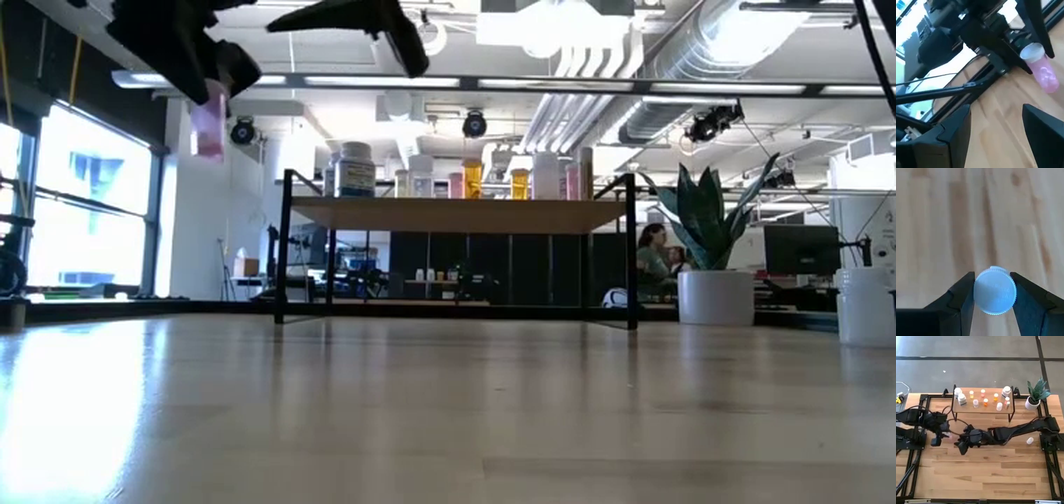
**From the wrist camera, does the white cap seen at [1032, 52] show up left or right of the gripper?**
Right

**wrist cam says up or down from the tool axis for the white cap seen at [1032, 52]?**
Up

**how much further forward from the jaw tips to the white cap seen at [1032, 52]
(Unit: m)**
0.081 m

